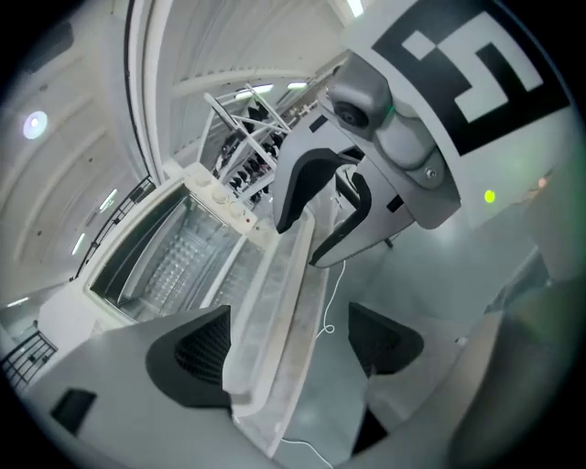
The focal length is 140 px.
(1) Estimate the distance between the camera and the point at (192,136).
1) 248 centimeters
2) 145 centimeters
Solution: 1
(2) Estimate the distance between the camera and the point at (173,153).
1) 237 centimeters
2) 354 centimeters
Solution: 1
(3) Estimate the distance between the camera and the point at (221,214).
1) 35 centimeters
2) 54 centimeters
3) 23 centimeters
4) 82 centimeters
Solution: 1
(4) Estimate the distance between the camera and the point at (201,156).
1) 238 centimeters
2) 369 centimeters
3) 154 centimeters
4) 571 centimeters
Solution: 3
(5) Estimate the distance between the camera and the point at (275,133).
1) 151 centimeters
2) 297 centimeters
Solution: 1
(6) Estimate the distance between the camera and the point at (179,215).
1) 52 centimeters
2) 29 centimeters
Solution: 2
